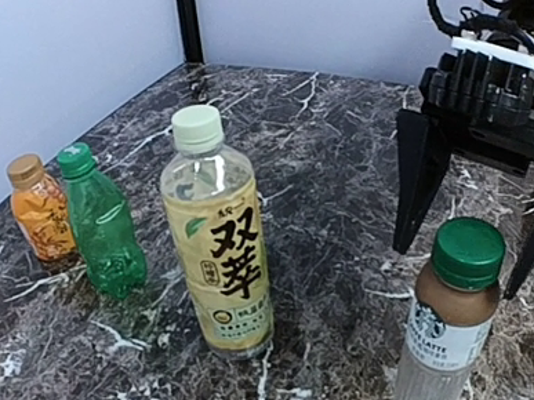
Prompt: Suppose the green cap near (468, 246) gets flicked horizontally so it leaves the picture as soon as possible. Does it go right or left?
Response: right

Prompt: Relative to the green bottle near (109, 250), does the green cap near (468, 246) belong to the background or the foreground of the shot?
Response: the foreground

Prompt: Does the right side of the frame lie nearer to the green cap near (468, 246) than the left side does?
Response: yes

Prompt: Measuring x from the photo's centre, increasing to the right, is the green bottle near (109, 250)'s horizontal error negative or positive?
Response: negative

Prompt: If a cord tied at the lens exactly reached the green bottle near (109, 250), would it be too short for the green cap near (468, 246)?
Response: no

